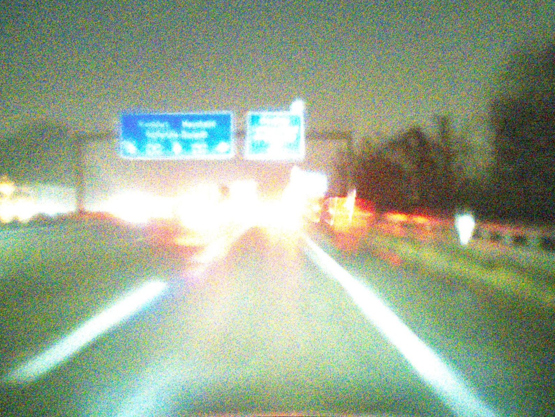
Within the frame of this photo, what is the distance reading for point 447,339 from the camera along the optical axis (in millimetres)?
6657

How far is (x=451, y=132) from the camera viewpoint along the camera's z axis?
34988mm

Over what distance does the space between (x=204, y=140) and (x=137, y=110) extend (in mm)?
5897

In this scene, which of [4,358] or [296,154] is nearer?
[4,358]

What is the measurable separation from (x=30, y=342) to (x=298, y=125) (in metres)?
40.7

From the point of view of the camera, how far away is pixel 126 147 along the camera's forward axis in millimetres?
45965

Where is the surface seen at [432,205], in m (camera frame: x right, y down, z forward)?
(7.94, -0.13, 28.50)

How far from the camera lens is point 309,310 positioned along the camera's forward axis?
845cm

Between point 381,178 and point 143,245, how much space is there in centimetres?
1986

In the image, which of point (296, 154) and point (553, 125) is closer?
point (553, 125)

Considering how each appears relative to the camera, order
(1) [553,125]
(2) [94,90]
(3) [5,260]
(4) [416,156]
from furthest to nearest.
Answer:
(2) [94,90], (4) [416,156], (1) [553,125], (3) [5,260]

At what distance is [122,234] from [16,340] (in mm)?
40474

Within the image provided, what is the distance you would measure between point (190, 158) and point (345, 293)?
122 ft

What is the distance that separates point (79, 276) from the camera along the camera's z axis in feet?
39.0

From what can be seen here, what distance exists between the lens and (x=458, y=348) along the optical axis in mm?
6180

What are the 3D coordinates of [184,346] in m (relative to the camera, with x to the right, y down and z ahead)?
(-1.03, 1.45, 6.19)

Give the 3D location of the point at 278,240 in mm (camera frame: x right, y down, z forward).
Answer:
(114, 2535, 46280)

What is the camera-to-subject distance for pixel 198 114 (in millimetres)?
45998

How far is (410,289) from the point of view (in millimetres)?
10559

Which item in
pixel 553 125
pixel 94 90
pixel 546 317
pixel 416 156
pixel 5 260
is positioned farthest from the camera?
pixel 94 90

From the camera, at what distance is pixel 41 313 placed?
7.86 metres

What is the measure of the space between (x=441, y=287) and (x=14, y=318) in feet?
24.9

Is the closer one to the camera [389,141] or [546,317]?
[546,317]
